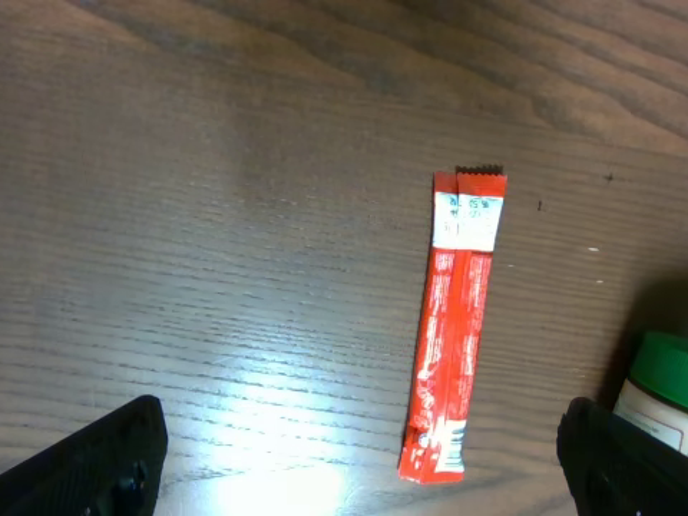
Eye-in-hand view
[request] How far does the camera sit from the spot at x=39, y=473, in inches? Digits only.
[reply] 2.5
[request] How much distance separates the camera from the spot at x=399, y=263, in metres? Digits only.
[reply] 0.218
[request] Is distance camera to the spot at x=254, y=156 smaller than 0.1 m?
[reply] No.
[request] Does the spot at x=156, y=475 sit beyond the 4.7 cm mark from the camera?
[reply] Yes.
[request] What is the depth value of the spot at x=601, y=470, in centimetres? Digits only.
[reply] 7.8
